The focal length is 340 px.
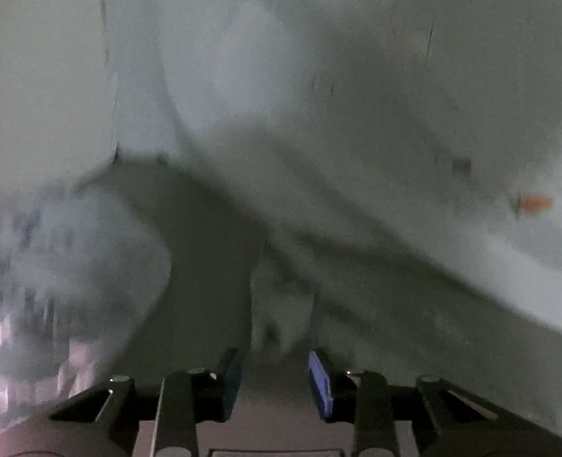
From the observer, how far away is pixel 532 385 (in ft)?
1.11

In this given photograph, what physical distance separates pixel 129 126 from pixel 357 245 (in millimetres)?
409

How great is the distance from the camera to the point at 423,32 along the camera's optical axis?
331 millimetres

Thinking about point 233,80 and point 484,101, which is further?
point 233,80

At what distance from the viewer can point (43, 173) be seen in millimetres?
404

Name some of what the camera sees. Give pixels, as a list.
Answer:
- pale desk (0,56)

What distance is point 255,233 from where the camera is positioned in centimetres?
45.5

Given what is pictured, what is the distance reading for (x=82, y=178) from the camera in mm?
472

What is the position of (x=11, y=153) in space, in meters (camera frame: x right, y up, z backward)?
(-0.358, 0.113, -0.347)

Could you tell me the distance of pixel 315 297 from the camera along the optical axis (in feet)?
1.28

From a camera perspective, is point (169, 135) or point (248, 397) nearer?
point (248, 397)

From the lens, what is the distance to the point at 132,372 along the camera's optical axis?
274mm

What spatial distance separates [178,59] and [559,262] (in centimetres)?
63.5

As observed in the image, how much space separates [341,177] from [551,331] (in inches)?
17.37

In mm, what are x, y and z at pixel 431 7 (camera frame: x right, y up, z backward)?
(174, 265, -311)

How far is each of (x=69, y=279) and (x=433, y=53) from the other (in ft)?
1.53

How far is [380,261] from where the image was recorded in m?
0.46

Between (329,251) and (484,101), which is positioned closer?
(484,101)
